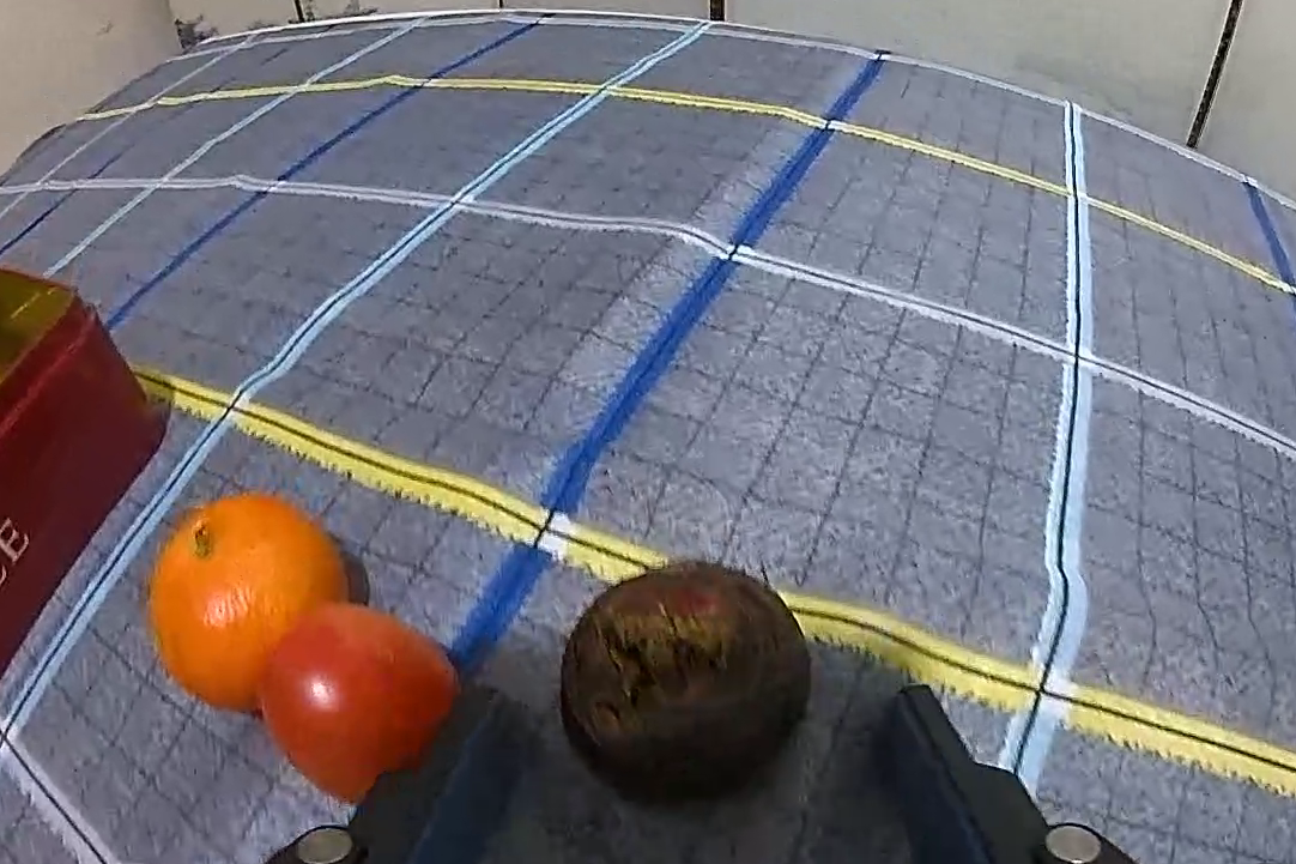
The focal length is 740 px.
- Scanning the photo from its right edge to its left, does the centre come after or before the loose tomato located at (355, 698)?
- before
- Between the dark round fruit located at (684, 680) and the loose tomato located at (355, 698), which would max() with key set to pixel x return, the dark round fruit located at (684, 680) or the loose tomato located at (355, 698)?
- the dark round fruit
